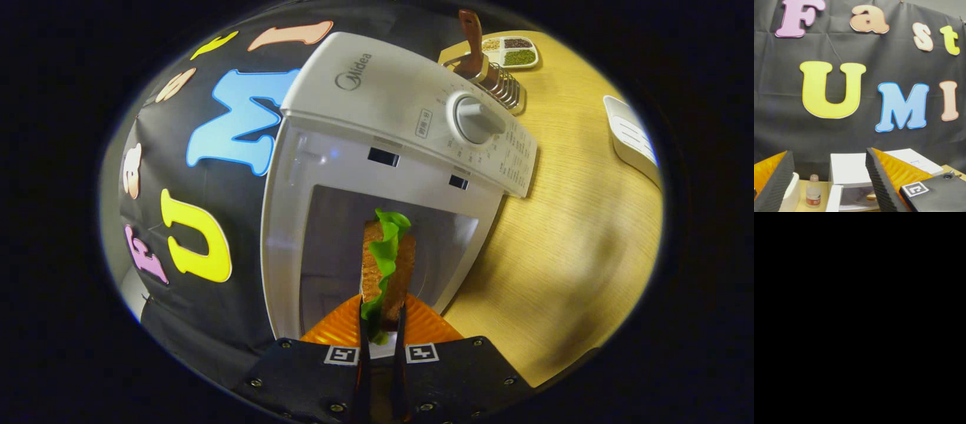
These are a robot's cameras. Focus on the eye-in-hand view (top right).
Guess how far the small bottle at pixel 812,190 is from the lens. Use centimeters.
Roughly 50.9 centimeters from the viewpoint.
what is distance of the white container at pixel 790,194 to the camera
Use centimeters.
Looks like 43.9 centimeters.
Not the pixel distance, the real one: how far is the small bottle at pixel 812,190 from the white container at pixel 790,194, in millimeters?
~95 millimeters
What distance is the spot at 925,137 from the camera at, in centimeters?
92.4 centimeters from the camera.
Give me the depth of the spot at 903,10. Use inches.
35.2 inches.
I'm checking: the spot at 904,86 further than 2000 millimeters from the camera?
nope
